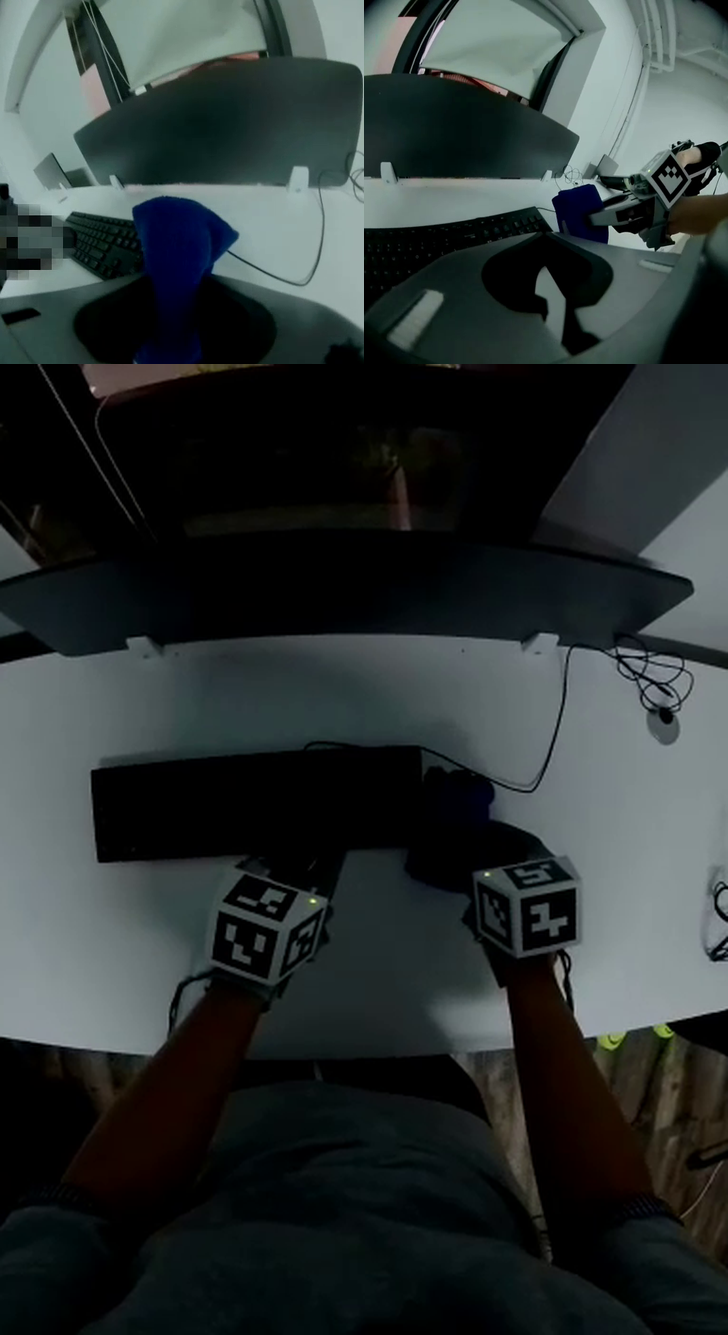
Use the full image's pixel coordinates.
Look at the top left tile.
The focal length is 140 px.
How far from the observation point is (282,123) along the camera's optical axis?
224mm

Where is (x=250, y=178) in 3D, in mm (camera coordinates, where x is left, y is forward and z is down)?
(-155, 305, -11)

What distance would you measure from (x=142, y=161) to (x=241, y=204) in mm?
287

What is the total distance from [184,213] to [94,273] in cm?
23.8

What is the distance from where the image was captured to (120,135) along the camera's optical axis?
14.94 inches

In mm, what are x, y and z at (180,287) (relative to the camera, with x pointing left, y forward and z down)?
(0, 68, 60)

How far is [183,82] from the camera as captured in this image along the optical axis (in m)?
0.254

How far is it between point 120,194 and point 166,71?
0.580 meters

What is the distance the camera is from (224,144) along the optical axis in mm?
290

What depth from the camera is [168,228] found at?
3.17 inches

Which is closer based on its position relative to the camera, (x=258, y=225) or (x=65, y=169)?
(x=258, y=225)

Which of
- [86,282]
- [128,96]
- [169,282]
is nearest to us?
[169,282]

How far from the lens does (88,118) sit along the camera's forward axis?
0.639m

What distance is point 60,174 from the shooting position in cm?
70.5

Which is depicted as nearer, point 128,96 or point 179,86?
point 179,86

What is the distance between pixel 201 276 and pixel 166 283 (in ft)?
0.072

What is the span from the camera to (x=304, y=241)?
0.169 m
